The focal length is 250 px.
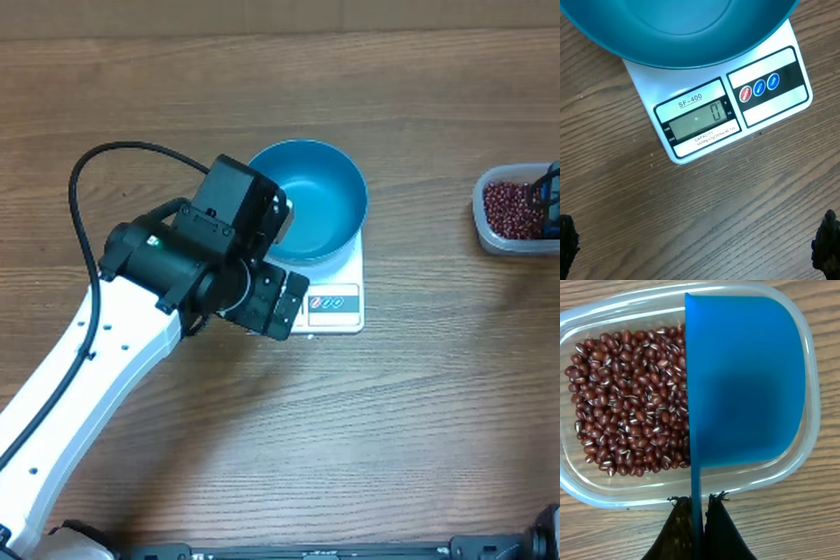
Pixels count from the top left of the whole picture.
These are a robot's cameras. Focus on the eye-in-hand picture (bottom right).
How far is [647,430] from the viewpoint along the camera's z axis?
6.96 inches

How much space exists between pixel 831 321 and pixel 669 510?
0.210 metres

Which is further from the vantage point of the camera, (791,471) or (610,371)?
(791,471)

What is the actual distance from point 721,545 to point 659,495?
0.569 feet

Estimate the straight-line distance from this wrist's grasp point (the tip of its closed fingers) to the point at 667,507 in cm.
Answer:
14.2

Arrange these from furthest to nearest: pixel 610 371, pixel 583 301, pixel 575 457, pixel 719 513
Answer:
pixel 575 457, pixel 583 301, pixel 610 371, pixel 719 513

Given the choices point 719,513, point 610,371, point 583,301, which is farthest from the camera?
point 583,301

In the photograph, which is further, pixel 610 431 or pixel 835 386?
pixel 835 386

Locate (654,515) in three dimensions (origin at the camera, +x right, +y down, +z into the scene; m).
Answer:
(-0.041, 0.086, 0.228)

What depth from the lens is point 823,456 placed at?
0.218 m

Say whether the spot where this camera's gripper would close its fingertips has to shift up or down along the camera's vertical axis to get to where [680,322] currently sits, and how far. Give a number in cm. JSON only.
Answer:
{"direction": "up", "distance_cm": 11.0}

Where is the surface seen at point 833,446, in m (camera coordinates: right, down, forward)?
(0.117, 0.023, 0.217)

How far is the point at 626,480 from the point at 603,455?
0.163 ft

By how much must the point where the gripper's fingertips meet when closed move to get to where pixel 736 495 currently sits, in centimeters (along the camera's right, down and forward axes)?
(3.0, 3.2, 12.9)

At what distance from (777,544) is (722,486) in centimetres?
7.9

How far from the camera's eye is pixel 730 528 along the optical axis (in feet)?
0.224

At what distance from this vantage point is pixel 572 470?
0.221 meters

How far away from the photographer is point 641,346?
17.4 cm

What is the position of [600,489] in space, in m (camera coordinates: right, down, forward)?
(-0.087, 0.061, 0.223)

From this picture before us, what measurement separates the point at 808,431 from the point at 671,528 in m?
0.173

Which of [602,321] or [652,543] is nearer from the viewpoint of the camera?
[602,321]

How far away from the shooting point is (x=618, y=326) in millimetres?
198

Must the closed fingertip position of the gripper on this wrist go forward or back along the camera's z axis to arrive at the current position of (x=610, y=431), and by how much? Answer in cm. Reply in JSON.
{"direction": "forward", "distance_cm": 8.2}

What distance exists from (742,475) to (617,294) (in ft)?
0.589

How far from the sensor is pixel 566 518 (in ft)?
0.751

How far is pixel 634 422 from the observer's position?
0.580ft

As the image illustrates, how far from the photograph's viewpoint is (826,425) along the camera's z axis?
0.213 m
